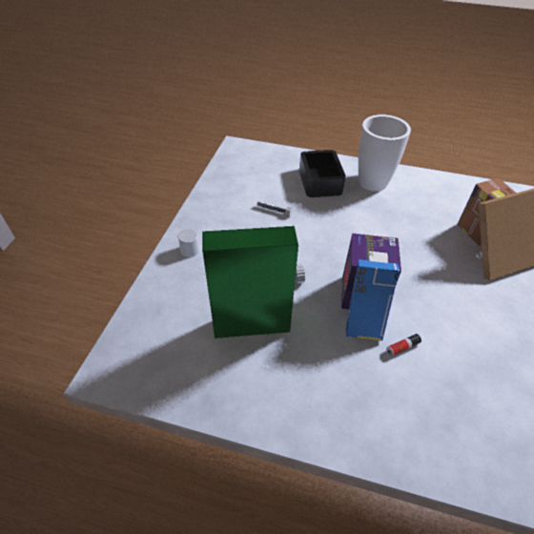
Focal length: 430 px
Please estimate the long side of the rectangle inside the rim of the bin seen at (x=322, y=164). 80 millimetres.
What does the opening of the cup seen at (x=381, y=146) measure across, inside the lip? 73 millimetres.
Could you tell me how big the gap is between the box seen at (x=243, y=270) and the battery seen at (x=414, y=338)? 134 millimetres.
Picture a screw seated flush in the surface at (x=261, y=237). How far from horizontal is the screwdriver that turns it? 90°.
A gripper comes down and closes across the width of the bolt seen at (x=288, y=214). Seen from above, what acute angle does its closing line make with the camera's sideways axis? 68°.
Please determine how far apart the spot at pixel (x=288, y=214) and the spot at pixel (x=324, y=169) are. 160 millimetres.
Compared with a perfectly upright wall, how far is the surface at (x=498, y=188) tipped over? 90°.
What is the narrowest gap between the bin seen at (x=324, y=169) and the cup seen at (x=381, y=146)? 31 millimetres.
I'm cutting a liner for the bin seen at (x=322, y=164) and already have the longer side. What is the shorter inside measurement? 56 millimetres.
